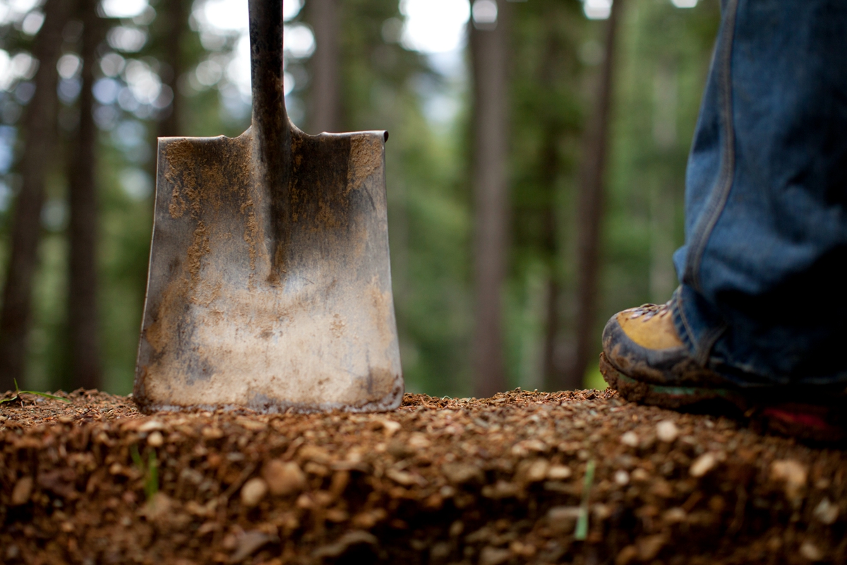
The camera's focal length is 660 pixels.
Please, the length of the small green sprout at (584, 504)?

Approximately 59 millimetres.

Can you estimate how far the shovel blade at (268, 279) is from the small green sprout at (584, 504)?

Approximately 394 millimetres.

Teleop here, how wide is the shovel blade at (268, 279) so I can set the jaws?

Approximately 253 millimetres.

